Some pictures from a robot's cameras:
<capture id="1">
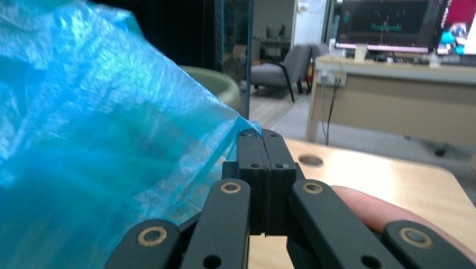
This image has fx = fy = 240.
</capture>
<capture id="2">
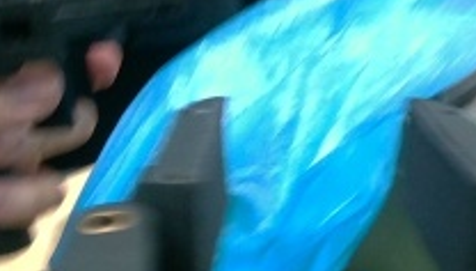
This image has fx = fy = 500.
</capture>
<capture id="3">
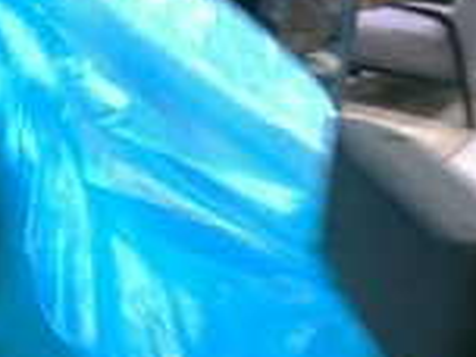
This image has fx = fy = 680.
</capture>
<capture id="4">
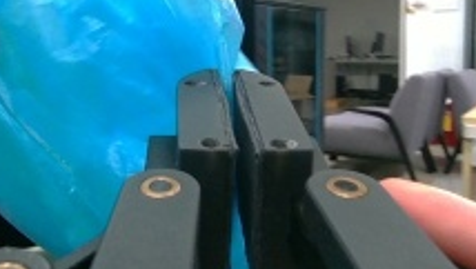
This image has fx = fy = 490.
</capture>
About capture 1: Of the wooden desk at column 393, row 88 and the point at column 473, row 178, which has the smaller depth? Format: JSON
{"estimate": "wooden desk at column 393, row 88"}

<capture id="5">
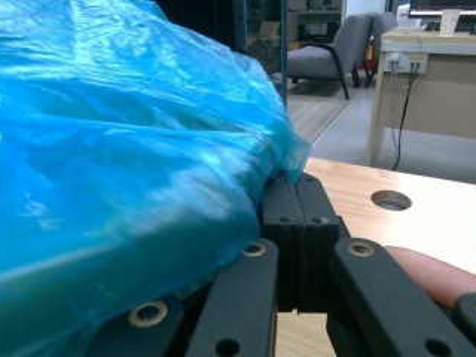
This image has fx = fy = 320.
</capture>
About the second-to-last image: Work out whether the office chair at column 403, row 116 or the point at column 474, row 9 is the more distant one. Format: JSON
{"estimate": "point at column 474, row 9"}

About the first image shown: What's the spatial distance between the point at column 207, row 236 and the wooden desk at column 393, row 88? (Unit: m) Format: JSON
{"estimate_m": 1.69}

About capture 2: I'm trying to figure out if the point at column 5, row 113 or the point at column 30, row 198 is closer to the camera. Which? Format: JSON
{"estimate": "point at column 5, row 113"}

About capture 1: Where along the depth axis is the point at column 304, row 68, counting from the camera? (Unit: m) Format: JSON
{"estimate_m": 3.95}

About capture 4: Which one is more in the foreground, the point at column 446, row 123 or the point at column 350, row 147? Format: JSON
{"estimate": "point at column 350, row 147"}

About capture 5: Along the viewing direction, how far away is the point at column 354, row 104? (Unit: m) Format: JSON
{"estimate_m": 3.04}

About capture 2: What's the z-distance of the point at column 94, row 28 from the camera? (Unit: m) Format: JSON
{"estimate_m": 0.17}

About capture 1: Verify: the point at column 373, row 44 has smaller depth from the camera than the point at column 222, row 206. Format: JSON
{"estimate": false}

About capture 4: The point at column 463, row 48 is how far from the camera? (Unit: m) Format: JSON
{"estimate_m": 4.91}

